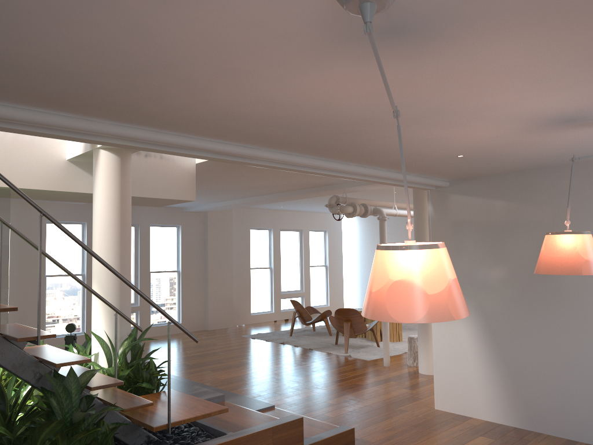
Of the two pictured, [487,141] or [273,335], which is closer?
[487,141]

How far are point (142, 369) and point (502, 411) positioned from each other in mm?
3335

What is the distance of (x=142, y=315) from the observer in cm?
1052

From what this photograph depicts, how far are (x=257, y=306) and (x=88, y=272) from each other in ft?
14.2

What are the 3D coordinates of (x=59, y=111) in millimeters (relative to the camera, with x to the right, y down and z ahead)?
(-1200, -561, 2600)

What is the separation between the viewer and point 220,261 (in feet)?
38.6

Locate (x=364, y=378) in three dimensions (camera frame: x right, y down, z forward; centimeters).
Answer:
(89, 203, 671)

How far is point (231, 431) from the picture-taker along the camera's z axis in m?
3.79

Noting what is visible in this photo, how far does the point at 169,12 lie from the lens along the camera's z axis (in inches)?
62.1

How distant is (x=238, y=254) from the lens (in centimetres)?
1231

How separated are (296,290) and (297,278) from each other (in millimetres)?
296

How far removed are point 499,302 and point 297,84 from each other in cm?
350

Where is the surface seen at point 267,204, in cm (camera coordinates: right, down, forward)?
(-67, -40, 1176)

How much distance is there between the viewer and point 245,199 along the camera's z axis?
9.62 meters

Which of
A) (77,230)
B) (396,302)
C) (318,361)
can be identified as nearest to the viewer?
(396,302)

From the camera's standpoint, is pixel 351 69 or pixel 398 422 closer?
pixel 351 69

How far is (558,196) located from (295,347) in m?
5.69

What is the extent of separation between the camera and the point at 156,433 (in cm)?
364

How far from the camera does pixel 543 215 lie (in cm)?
459

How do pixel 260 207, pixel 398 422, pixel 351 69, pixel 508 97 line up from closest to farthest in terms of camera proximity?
pixel 351 69 < pixel 508 97 < pixel 398 422 < pixel 260 207

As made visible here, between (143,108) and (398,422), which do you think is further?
(398,422)

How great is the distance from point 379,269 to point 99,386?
2.13 metres

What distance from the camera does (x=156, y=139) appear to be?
9.84 ft
